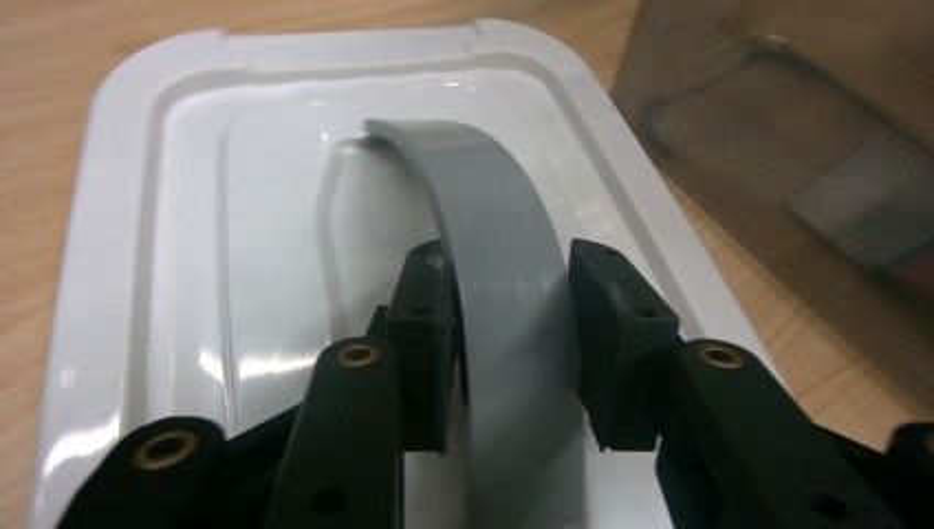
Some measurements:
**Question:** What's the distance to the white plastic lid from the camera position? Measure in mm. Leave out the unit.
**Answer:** 147

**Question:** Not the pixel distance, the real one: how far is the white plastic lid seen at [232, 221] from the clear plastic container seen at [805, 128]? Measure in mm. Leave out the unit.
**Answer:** 225

